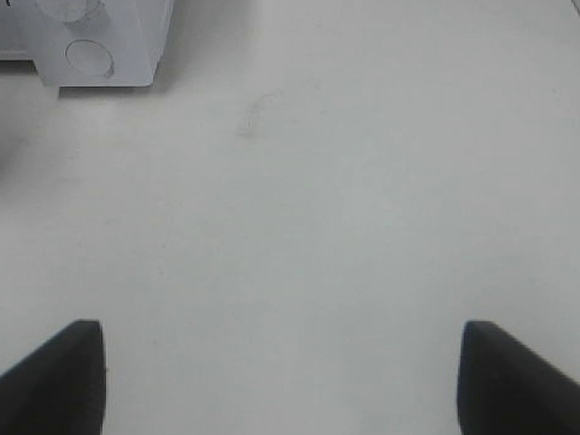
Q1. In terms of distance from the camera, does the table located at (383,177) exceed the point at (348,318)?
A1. yes

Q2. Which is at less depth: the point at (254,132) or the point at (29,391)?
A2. Going with the point at (29,391).

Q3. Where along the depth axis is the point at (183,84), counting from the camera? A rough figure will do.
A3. Close to 540 millimeters.

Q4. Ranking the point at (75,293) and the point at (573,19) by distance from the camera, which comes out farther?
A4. It would be the point at (573,19).

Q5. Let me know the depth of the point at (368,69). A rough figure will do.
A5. About 552 millimeters.

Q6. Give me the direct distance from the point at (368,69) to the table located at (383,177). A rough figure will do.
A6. The distance is about 131 millimeters.

